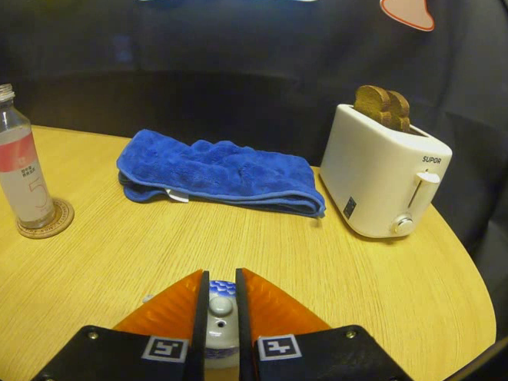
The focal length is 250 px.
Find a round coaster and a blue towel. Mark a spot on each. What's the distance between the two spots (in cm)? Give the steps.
Round coaster: at (61, 217), depth: about 28.2 cm
Blue towel: at (219, 176), depth: about 37.3 cm
Difference in the image plane: about 22.5 cm
Depth difference = 37.3 - 28.2 = 9.1 cm
Distance = sqrt(difference in the image plane^2 + depth difference^2) = sqrt(22.5^2 + 9.1^2) = 24.3 cm
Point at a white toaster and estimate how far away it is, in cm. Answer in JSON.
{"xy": [382, 181], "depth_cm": 25.4}
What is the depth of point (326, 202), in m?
0.383
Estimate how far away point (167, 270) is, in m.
0.233
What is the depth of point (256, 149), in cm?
50.8
